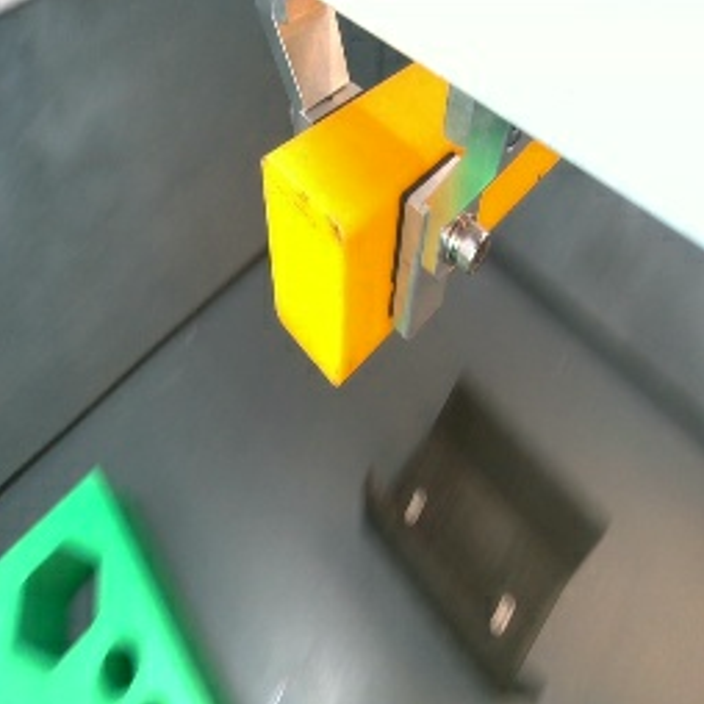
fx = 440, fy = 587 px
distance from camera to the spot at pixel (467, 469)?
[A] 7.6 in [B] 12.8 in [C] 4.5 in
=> B
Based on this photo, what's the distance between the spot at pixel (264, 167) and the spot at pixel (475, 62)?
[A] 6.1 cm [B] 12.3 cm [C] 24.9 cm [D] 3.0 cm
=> A
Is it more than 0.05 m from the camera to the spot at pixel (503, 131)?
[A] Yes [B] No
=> A
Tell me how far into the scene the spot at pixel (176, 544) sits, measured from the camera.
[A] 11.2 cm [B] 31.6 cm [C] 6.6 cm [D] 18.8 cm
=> B
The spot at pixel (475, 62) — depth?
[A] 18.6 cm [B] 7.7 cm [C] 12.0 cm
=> B
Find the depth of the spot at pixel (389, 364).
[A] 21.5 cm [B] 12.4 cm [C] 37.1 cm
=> C
